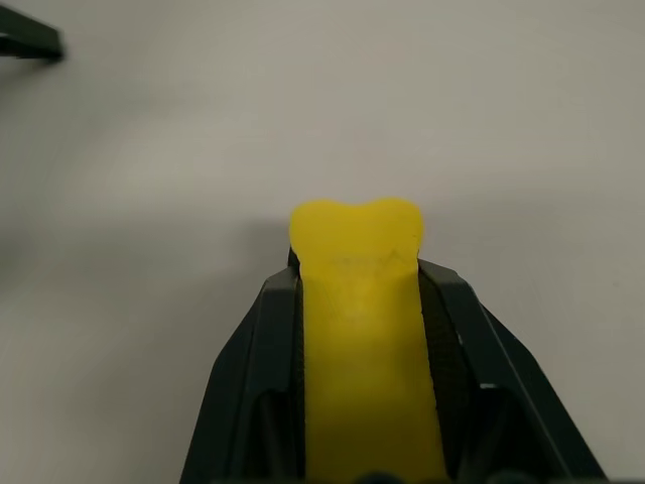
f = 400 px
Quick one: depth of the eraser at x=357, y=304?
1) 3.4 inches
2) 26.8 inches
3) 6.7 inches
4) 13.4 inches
1)
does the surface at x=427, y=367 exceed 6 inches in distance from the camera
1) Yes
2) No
2)
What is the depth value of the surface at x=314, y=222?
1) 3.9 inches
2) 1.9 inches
1)
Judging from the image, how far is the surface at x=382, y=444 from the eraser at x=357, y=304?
1.1 inches
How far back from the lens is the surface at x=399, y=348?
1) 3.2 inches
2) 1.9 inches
1)
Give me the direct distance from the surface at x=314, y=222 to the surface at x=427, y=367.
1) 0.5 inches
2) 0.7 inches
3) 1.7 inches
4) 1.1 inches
3)
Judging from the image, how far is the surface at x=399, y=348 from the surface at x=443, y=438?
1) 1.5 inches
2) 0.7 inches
2)
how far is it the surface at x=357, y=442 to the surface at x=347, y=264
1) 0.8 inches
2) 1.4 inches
2)
